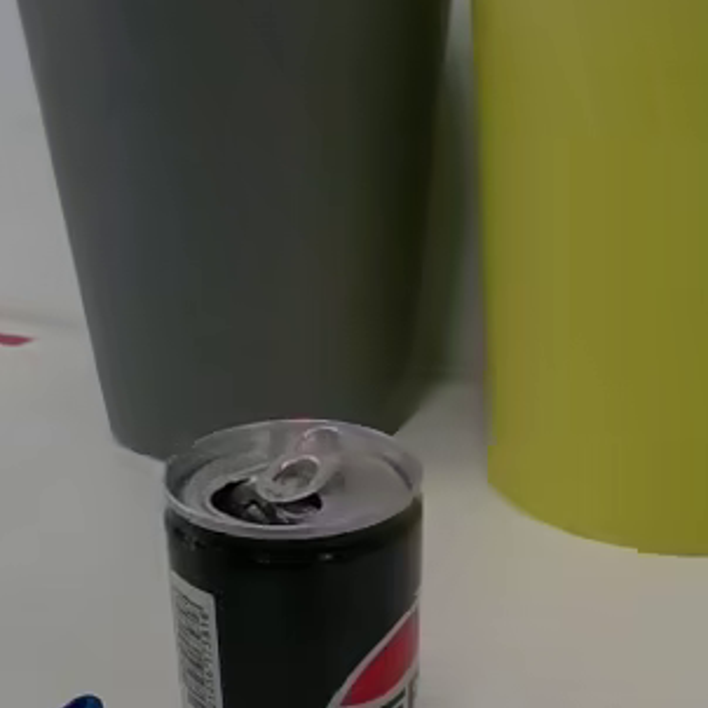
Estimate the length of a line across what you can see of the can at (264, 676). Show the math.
Actual size: about 4.8 cm
Edge pixels: (181, 676), (416, 676)
Size in the image = 416 - 181 = 235 px
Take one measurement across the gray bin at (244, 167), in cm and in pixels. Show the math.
Actual size: about 16.4 cm
Edge pixels: (59, 185), (427, 185)
Size in the image = 427 - 59 = 368 px
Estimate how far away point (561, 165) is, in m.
0.325
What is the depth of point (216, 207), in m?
0.376
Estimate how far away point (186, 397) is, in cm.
41.9
